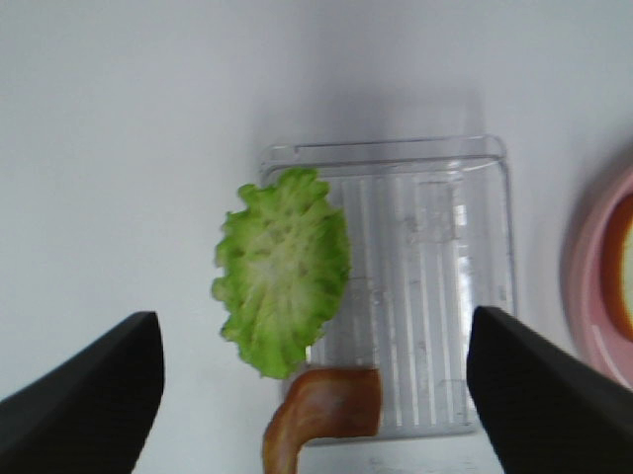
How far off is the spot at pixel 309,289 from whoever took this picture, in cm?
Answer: 29.1 centimeters
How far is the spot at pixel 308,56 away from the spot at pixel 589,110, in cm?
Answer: 18.4 centimeters
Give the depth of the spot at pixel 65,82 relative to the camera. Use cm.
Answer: 29.7 centimeters
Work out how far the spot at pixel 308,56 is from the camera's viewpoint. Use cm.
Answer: 30.5 centimeters
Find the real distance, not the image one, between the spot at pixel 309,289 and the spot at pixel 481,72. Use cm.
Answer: 17.5 centimeters
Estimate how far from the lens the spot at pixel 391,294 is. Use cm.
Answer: 31.3 centimeters
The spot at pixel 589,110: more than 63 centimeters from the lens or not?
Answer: No
